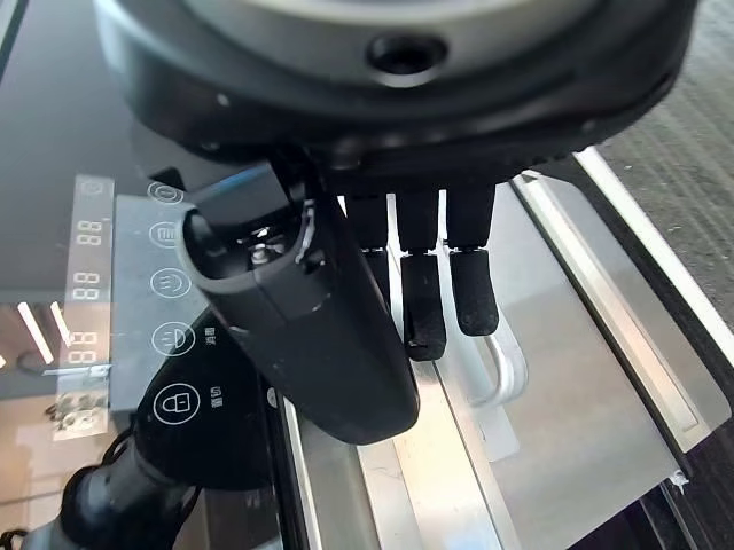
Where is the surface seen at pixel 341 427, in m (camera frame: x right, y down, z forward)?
(-0.006, 0.034, 0.085)

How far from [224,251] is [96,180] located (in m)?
0.14

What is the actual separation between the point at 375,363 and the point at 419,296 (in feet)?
0.23

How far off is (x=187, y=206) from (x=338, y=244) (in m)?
0.13

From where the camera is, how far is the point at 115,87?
184 mm

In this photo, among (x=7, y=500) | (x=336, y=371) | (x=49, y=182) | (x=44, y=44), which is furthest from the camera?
(x=44, y=44)

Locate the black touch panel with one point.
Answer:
(173, 345)

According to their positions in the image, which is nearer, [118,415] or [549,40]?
[549,40]

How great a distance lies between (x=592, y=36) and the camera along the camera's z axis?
0.04m

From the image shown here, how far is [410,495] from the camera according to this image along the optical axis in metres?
0.12

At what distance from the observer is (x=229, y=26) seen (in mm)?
40

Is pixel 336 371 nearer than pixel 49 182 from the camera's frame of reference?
Yes

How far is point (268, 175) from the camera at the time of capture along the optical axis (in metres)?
0.05

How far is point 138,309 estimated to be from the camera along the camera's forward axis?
0.13 m

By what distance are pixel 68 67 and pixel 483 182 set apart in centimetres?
23.0

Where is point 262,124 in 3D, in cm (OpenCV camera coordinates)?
(-1.4, -2.2, 4.6)

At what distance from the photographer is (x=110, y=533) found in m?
0.10

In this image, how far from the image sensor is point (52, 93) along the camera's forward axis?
167 millimetres
